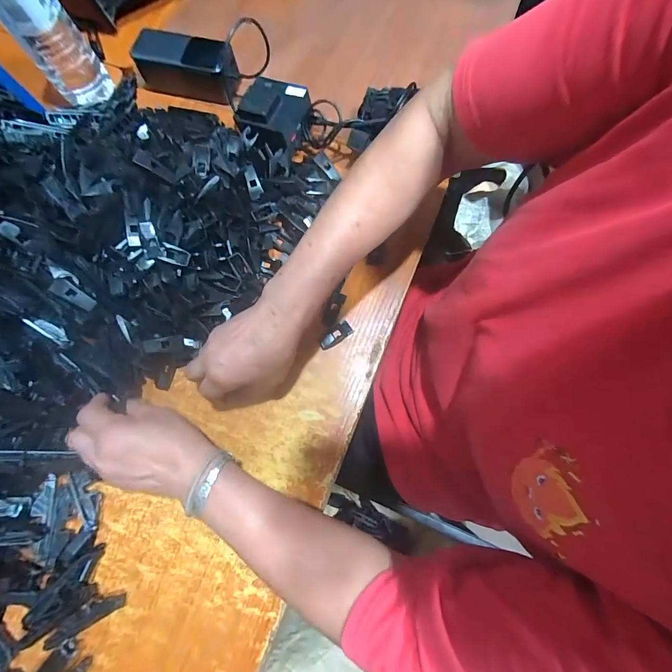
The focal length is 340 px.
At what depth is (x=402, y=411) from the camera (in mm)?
449

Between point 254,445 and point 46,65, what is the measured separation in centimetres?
54.8

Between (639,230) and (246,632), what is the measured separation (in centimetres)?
45.5

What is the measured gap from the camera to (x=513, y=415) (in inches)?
10.07

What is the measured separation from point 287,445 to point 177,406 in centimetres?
13.7

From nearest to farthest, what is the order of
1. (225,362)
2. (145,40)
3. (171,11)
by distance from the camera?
1. (225,362)
2. (145,40)
3. (171,11)

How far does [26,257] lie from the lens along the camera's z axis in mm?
331

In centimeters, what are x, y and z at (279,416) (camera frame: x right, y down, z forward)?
(-6.4, 9.1, 38.6)

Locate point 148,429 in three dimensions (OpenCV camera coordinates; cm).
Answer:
(-17.1, 8.6, 31.1)

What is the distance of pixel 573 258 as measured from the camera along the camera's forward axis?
0.693 ft

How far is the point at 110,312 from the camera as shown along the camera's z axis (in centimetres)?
37.1

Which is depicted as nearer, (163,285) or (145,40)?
(163,285)

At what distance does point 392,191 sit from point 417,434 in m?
0.283

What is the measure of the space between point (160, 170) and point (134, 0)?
38.8 centimetres

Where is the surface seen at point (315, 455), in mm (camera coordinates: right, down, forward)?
(-22, 130, 372)

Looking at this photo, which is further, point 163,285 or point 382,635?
point 163,285

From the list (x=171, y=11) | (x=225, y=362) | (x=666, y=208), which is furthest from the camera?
(x=171, y=11)

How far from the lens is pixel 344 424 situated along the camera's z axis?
37.8cm

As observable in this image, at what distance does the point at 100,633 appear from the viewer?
339mm

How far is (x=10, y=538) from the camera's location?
32.5 centimetres

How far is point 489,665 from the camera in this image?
0.179 m

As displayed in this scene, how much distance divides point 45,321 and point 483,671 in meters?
0.447

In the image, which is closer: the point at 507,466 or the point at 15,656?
the point at 507,466
